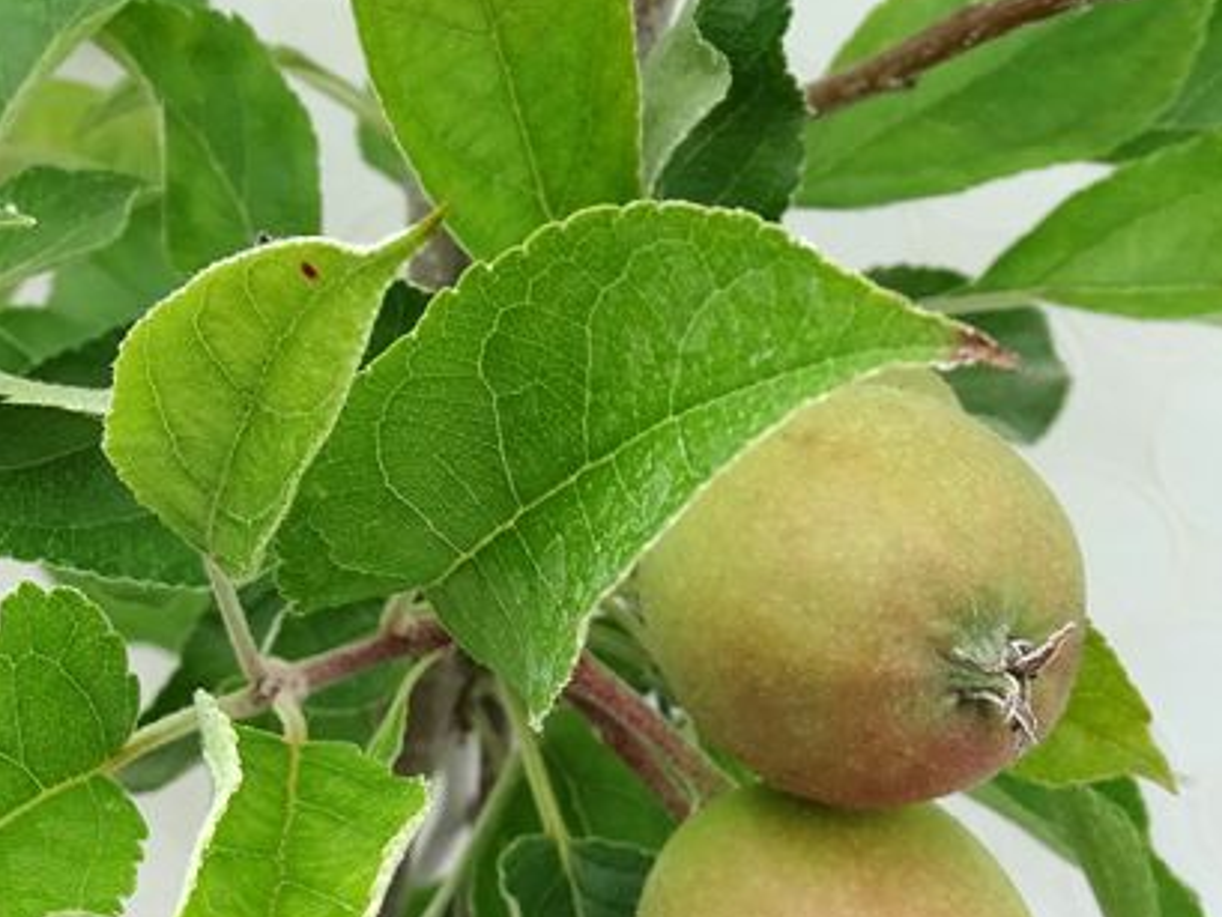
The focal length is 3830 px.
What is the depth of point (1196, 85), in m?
0.441
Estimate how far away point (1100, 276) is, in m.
0.393
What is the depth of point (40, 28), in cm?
40.5
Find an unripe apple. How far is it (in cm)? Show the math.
Pixel: (867, 598)
Endpoints: (658, 652), (1077, 545)
Size in the image = sqrt((1077 - 658)^2 + (652 - 545)^2) = 432 px
Real size: about 3.7 cm
Distance = focal length * real size / size in the image = 3830 * 3.7 / 432 = 32.8 cm
